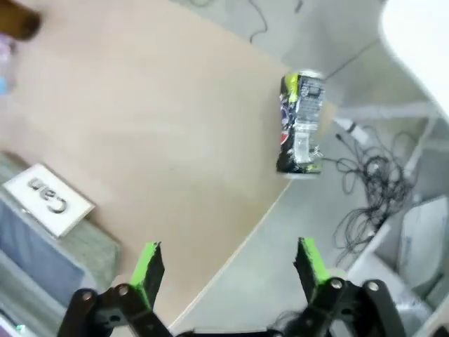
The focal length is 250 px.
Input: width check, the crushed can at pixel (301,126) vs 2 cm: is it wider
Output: Yes
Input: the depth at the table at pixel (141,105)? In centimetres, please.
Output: 29.1
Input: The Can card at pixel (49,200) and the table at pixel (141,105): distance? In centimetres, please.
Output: 17.0
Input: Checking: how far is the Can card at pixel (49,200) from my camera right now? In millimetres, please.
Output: 266
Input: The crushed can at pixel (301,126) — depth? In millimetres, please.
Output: 250
